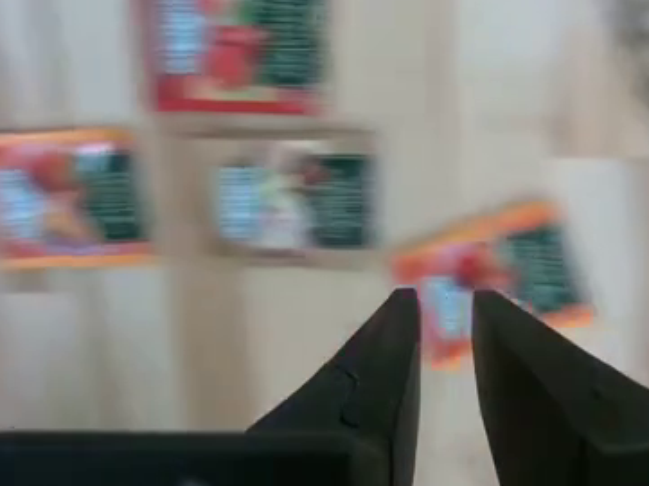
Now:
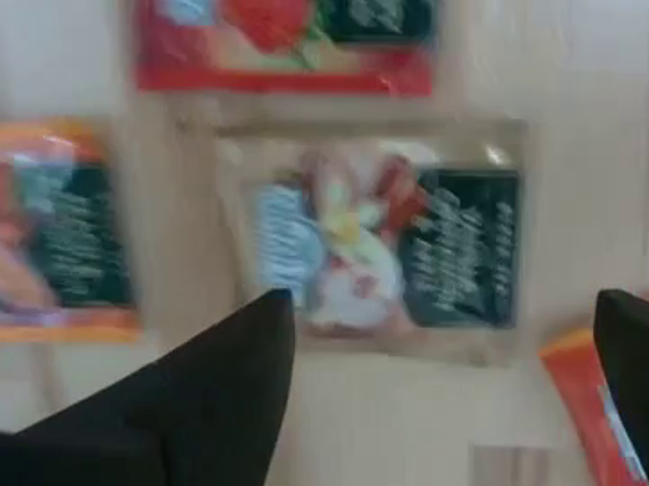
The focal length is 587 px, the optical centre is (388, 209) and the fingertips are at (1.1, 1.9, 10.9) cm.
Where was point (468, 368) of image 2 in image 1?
[346, 272]
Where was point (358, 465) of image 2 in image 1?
[282, 335]
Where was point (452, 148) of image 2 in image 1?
[335, 145]
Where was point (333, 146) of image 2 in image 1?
[268, 143]
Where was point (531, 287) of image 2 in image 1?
[380, 223]
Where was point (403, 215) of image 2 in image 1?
[309, 182]
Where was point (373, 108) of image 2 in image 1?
[289, 122]
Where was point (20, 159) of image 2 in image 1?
[79, 150]
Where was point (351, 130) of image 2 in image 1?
[277, 135]
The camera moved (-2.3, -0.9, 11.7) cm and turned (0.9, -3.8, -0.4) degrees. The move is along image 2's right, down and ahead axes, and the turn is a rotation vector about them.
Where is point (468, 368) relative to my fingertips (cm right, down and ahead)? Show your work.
Match in image 1: (346, 272)
Lens distortion: small
Without the rotation = (346, 272) rotated by (-0.9, 3.8, 0.4) degrees = (384, 281)
Disparity in y = 281 − 368 = -87 px
Pixels from centre = 281 − 209 = 72 px
Depth = (focal length × move down − pixels from centre × move ahead) / disparity = (587 × (-0.9) − 72 × 11.7) / (-87) = (-528.3 − 842.4) / (-87) = -1370.7 / (-87) = 15.8 cm
Right of the camera = (x − centre x) × depth / focal length = (468 − 388) × 15.8 / 587 = 2.2 cm
Down from the camera = (y − centre y) × depth / focal length = (368 − 209) × 15.8 / 587 = 4.3 cm
From the fingertips = (right, down, depth) − fingertips = (2.2, 4.3, 15.8) − (1.1, 1.9, 10.9) = (1.1, 2.4, 4.9) cm
Between the fingers? no
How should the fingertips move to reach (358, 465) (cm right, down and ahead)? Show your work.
Match in image 1: (282, 335)
Lens distortion: small
Without the rotation = (282, 335) rotated by (-0.9, 3.8, 0.4) degrees = (321, 343)
Disparity in y = 343 − 465 = -122 px
Pixels from centre = 343 − 209 = 134 px
Depth = (focal length × move down − pixels from centre × move ahead) / disparity = (587 × (-0.9) − 134 × 11.7) / (-122) = (-528.3 − 1567.8) / (-122) = -2096.1 / (-122) = 17.2 cm
Right of the camera = (x − centre x) × depth / focal length = (358 − 388) × 17.2 / 587 = -0.9 cm
Down from the camera = (y − centre y) × depth / focal length = (465 − 209) × 17.2 / 587 = 7.5 cm
From the fingertips = (right, down, depth) − fingertips = (-0.9, 7.5, 17.2) − (1.1, 1.9, 10.9) = (-2.0, 5.6, 6.3) cm
Between the fingers? no
